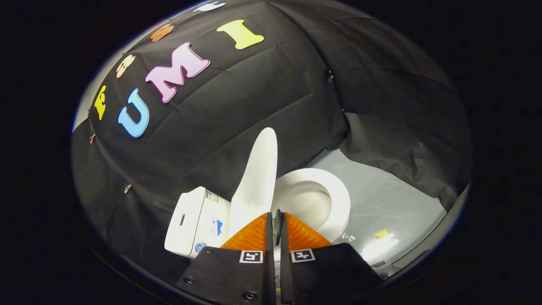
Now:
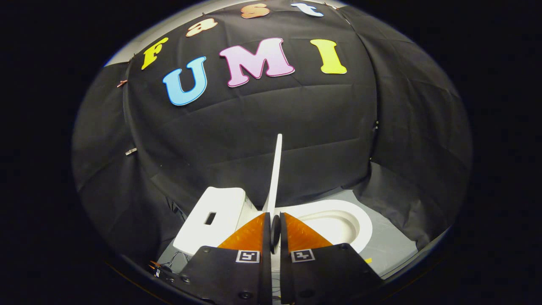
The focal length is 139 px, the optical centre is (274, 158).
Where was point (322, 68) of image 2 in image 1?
[237, 46]
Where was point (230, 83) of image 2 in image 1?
[164, 99]
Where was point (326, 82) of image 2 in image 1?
[246, 57]
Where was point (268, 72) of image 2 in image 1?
[188, 74]
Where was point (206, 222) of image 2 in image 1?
[180, 224]
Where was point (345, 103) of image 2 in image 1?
[277, 66]
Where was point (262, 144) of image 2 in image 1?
[216, 138]
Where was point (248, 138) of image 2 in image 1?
[202, 138]
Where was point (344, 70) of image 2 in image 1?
[260, 38]
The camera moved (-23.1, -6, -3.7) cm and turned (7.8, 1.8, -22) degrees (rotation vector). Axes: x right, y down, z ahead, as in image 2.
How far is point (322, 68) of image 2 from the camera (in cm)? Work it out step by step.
Match in image 1: (237, 46)
Lens distortion: too large to triangulate
Estimated depth ≈ 57.3 cm
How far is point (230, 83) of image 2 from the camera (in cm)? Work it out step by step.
Match in image 1: (164, 99)
Lens distortion: too large to triangulate
Estimated depth ≈ 60.7 cm
